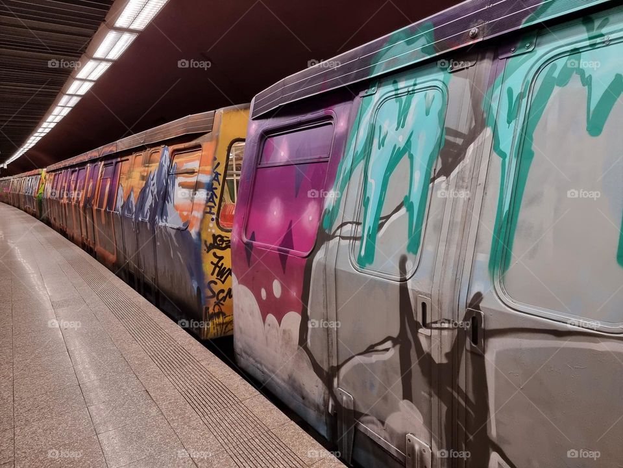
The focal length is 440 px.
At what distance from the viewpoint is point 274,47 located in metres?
10.3

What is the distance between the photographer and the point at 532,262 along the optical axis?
163cm

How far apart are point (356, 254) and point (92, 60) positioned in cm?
1017

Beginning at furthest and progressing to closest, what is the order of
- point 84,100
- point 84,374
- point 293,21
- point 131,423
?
point 84,100 > point 293,21 > point 84,374 > point 131,423

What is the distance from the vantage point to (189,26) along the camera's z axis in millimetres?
9422

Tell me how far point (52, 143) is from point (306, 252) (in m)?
31.9

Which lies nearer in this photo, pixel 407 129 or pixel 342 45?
pixel 407 129

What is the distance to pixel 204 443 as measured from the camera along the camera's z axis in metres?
2.47

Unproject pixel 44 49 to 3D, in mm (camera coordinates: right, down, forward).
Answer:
(-6092, -4197, 9984)

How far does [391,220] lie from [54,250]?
10496mm

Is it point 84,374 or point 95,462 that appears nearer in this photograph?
point 95,462

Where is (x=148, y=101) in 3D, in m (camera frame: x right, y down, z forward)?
(-5.95, -4.83, 16.02)

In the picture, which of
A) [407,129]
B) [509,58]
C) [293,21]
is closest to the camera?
[509,58]

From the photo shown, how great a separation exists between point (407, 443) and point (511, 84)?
1.71 meters

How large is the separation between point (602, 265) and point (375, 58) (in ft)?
5.11

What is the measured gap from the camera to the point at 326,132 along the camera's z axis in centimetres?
285

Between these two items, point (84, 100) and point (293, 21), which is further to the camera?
point (84, 100)

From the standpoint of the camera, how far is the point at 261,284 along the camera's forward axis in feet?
11.0

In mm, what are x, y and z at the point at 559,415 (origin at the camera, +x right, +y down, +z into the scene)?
(858, 627, 1513)

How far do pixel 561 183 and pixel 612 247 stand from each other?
0.28 meters

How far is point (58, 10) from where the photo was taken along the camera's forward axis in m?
7.90

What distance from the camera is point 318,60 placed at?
10.5 metres

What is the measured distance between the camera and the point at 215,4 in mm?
8578
